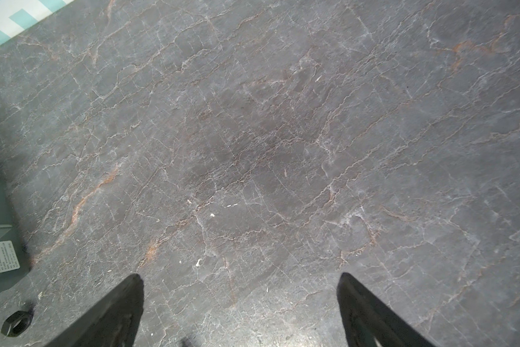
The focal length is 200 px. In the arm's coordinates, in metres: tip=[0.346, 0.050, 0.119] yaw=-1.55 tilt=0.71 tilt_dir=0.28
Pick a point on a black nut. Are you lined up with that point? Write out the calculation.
Black nut: pixel (17, 321)
Going straight down, the gripper lands at: (261, 252)
Gap right in the picture ≈ -0.270 m
Gap up in the picture ≈ -0.071 m
Picture right, in the arm's axes = (cos(yaw), sin(yaw)) = (cos(-1.55), sin(-1.55)) = (0.021, -1.000)
Picture up, in the arm's axes = (-sin(yaw), cos(yaw)) = (1.000, 0.021)
Move = gap right · picture right + gap up · picture up = -0.270 · (0.021, -1.000) + (-0.071) · (1.000, 0.021) = (-0.077, 0.269) m
New position = tip + move = (0.346, 0.050) + (-0.077, 0.269) = (0.269, 0.319) m
Distance to move = √((-0.077)² + 0.269²) = 0.280 m
Lined up (within 0.02 m)? 0.280 ≥ 0.02, so no
